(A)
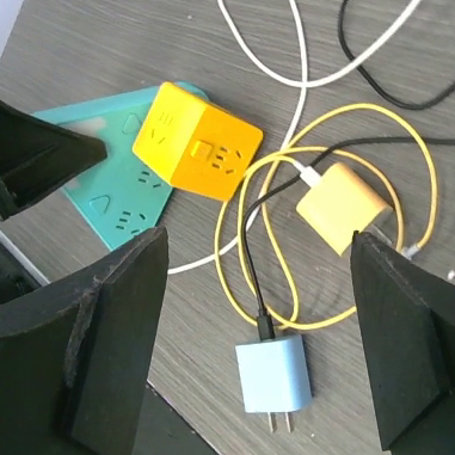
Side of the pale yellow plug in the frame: right.
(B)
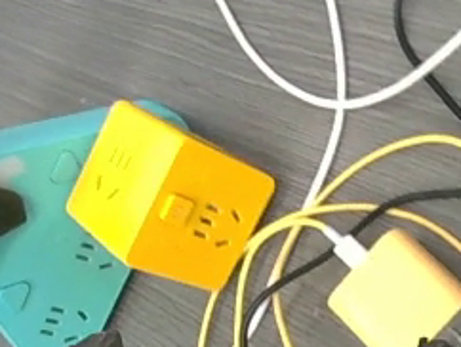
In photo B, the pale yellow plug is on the right.
